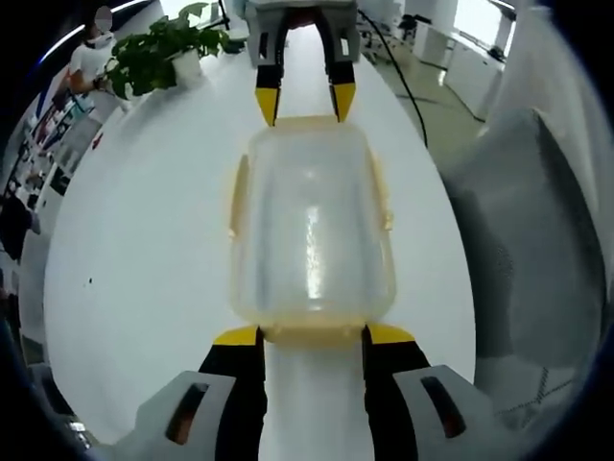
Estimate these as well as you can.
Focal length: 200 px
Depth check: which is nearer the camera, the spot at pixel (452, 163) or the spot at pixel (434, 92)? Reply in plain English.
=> Going with the spot at pixel (452, 163).
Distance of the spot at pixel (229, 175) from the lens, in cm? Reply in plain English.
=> It's about 24.5 centimeters away.
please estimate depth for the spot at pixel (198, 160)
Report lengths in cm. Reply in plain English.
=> That's 26.2 centimeters.
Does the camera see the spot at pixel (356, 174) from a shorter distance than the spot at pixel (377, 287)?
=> Nope
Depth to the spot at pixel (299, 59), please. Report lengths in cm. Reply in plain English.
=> I'd estimate 40.3 centimeters.
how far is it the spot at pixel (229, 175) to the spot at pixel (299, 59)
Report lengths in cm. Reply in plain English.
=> 43.0 centimeters
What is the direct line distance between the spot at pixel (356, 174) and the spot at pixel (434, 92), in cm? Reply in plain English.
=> Around 256.7 centimeters.
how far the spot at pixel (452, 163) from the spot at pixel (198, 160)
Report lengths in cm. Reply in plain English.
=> Straight line: 37.0 centimeters.
